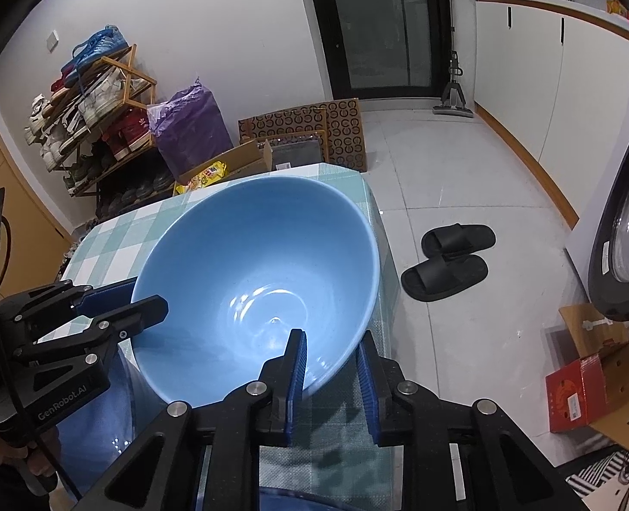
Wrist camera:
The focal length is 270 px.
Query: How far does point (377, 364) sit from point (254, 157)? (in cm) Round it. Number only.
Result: 90
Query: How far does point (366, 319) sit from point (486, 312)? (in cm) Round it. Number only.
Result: 68
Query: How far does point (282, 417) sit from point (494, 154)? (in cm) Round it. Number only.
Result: 145
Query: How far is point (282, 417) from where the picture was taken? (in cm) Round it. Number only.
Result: 7
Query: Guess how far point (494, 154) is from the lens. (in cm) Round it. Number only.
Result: 104
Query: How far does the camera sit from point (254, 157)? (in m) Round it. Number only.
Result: 0.87
